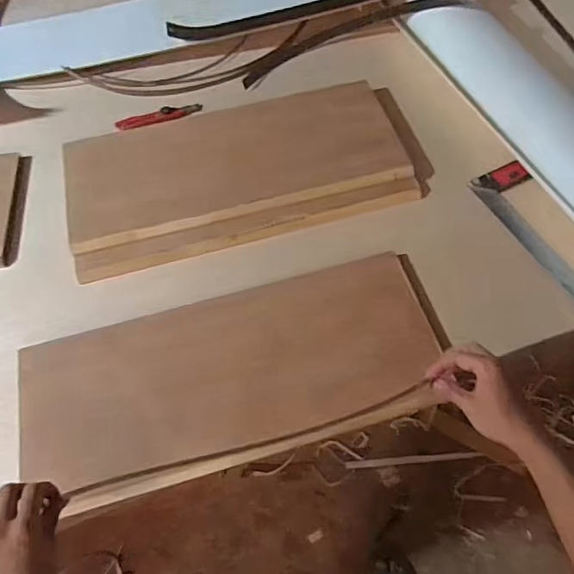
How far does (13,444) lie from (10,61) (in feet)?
2.627

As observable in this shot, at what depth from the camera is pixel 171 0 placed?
40.57 inches

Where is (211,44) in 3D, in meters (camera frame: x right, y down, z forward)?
(-0.163, -0.525, 1.091)

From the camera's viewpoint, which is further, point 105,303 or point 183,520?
point 183,520

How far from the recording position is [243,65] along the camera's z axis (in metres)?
1.122

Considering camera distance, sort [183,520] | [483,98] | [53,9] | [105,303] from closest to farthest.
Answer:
[105,303], [483,98], [53,9], [183,520]

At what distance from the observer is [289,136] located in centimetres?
96.5

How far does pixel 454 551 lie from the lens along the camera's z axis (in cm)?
131.0

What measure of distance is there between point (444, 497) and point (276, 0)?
4.229 ft

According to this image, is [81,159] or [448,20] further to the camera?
[448,20]

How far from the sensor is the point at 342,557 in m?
1.330

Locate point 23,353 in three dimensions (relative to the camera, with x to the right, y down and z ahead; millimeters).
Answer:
(-385, 98, 736)

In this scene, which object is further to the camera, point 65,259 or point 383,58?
point 383,58

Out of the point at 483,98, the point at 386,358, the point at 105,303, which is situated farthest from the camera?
the point at 483,98

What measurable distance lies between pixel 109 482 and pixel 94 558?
2.975ft

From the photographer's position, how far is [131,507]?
1.378 m

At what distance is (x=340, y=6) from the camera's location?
3.531 ft

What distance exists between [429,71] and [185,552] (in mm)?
1316

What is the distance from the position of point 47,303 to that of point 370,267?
1.711 feet

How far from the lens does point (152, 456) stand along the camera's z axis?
0.650 metres

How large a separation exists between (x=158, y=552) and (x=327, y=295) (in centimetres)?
100.0

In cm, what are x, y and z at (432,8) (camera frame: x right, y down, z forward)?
(30.1, -57.7, 104.3)

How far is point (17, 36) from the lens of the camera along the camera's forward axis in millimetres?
1038
